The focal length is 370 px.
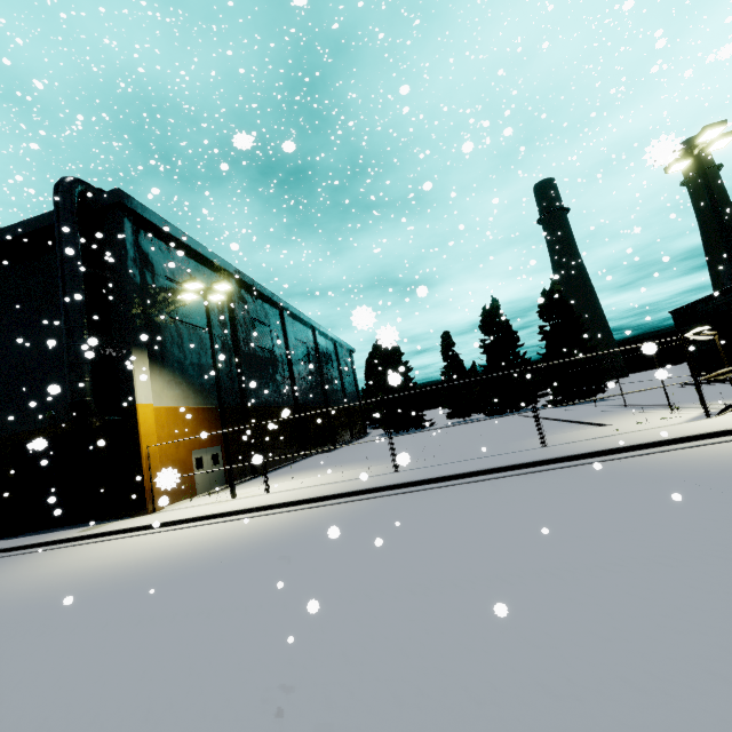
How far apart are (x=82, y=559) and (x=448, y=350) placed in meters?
40.3

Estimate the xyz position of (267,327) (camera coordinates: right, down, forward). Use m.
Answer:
(-9.32, -3.61, 34.47)

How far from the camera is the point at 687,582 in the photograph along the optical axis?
410 centimetres

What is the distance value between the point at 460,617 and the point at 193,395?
20.8 m

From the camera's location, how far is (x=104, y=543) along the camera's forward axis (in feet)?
42.7

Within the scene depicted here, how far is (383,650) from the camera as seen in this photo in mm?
3961

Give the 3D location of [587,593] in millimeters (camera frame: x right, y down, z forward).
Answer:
(2586, 2653, 4277)

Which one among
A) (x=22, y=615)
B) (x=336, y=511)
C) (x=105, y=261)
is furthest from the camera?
(x=105, y=261)

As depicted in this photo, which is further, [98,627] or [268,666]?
[98,627]

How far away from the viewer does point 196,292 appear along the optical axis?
1758cm

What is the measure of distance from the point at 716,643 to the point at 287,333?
3666 cm

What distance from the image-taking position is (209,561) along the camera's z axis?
8.48 metres

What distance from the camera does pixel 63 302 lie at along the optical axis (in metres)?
16.4

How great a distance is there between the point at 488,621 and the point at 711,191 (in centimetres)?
1733

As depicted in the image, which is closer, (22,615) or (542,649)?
(542,649)

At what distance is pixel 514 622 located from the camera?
3.99 meters

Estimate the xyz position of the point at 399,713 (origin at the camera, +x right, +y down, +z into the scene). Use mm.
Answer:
(285, 2929, 3088)

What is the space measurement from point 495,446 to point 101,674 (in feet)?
48.2

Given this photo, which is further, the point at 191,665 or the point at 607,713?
the point at 191,665

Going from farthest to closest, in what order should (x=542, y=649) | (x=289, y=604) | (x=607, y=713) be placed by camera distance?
(x=289, y=604), (x=542, y=649), (x=607, y=713)

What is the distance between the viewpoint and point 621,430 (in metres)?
13.8

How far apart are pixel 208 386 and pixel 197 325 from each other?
13.3ft

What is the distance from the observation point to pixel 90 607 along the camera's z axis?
22.9ft
